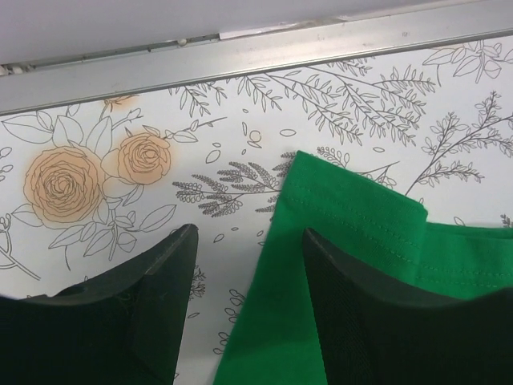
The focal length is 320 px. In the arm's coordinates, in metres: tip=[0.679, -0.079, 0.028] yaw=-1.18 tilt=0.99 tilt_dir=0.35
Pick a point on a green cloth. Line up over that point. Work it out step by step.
Green cloth: at (380, 226)
Going straight down, the gripper lands at: (246, 233)
Error right in the image ≈ 0.065 m
Error up in the image ≈ 0.003 m
Image right, in the arm's axes = (cos(yaw), sin(yaw)) = (cos(-1.18), sin(-1.18)) = (0.381, -0.925)
Image up, in the arm's axes = (-sin(yaw), cos(yaw)) = (0.925, 0.381)
Move = error right * image right + error up * image up = 0.065 * (0.381, -0.925) + 0.003 * (0.925, 0.381) = (0.028, -0.059) m
Target = tip + move = (0.679, -0.079) + (0.028, -0.059) = (0.707, -0.138) m
Distance to move = sqrt(0.028^2 + (-0.059)^2) = 0.065 m
Lined up before the move (within 0.02 m)? 0.065 >= 0.02, so no
